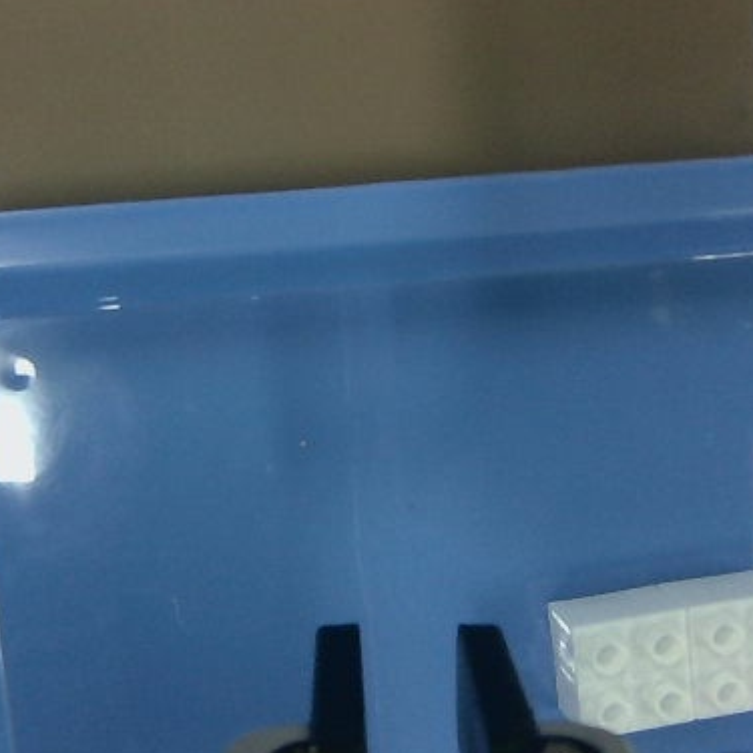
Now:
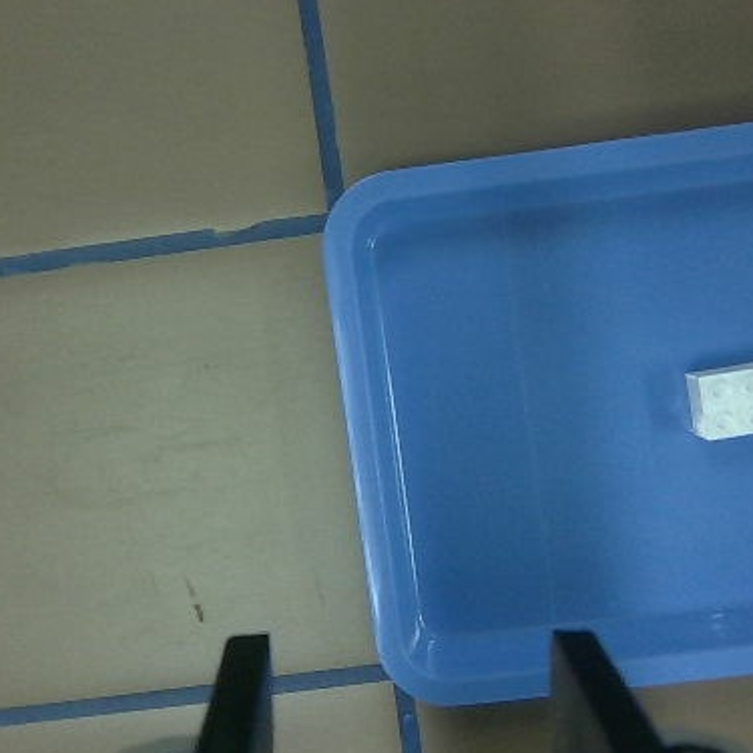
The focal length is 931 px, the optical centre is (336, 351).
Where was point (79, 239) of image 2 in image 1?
out of view
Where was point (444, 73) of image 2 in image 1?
[111, 23]
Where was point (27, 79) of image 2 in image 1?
out of view
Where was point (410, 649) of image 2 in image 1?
out of view
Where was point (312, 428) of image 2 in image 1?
out of view
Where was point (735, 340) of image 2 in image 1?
[633, 545]
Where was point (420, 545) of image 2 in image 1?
out of view
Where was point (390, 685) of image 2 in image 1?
out of view
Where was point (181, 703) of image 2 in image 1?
out of view
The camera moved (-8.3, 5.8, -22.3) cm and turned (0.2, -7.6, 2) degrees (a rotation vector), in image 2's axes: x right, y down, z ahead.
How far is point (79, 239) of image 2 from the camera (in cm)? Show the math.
In image 1: out of view, so can't triangulate
Depth ≈ 48.1 cm
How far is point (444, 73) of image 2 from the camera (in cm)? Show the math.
In image 1: (111, 23)
Lens distortion: small
Corrected for the turn = (111, 23) rotated by (-0.2, 7.6, -2) degrees = (228, 40)
Parallax in x = 228 − 444 = -216 px
Pixels from centre = 228 − 336 = -108 px
Depth = (focal length × move right − pixels from centre × move ahead) / parallax = (931 × (-8.3) − (-108) × (-22.3)) / (-216) = (-7727.3 − 2408.4) / (-216) = -10135.7 / (-216) = 46.9 cm
